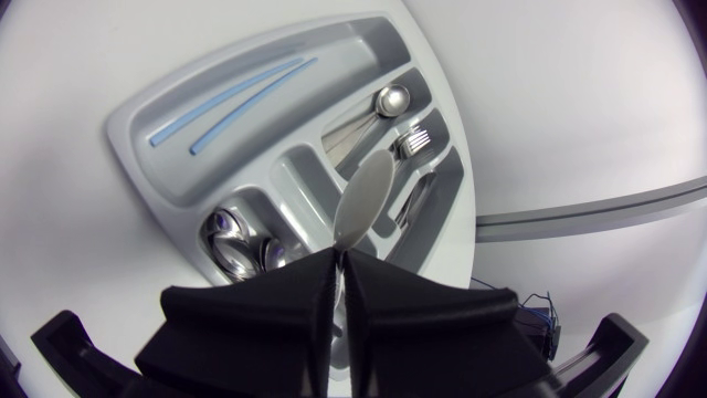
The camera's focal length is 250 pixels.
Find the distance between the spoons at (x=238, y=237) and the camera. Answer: Close to 171 millimeters.
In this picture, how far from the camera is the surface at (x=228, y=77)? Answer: Its depth is about 182 millimeters.
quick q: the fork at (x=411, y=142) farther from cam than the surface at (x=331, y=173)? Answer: Yes.
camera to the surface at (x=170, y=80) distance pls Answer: The camera is 124 millimeters from the surface at (x=170, y=80).
